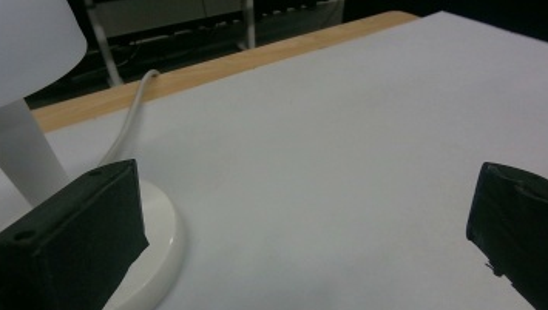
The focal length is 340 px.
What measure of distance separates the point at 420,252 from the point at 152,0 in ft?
5.297

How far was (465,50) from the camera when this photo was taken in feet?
1.585

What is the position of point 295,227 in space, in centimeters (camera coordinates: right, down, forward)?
(1.6, 5.4, 24.8)

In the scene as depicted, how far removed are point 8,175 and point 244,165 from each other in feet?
0.568

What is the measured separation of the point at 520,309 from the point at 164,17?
168.1cm

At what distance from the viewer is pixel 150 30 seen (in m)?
1.631

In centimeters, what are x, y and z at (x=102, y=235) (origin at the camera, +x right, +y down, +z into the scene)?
(-3.7, 1.8, 7.2)

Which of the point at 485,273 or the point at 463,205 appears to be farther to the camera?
the point at 463,205

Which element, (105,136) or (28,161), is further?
(105,136)

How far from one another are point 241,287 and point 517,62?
0.471 metres

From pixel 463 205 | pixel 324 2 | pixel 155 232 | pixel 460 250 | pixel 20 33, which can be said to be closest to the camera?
pixel 20 33

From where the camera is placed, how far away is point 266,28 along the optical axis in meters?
2.166

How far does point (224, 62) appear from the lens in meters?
0.493

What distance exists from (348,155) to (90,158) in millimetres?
238

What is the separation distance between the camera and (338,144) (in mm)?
322

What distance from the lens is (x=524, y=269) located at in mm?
72

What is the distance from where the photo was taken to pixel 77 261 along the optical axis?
0.065 metres

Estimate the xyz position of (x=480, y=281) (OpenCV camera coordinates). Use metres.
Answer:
(0.134, 0.082, 0.214)

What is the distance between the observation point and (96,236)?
70mm

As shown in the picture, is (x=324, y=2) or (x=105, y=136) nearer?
(x=105, y=136)

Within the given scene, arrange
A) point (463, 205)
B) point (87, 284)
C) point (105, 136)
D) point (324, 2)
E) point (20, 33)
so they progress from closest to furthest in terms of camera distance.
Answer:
point (87, 284), point (20, 33), point (463, 205), point (105, 136), point (324, 2)

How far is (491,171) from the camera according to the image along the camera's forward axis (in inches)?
3.12

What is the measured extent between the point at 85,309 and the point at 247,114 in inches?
11.94
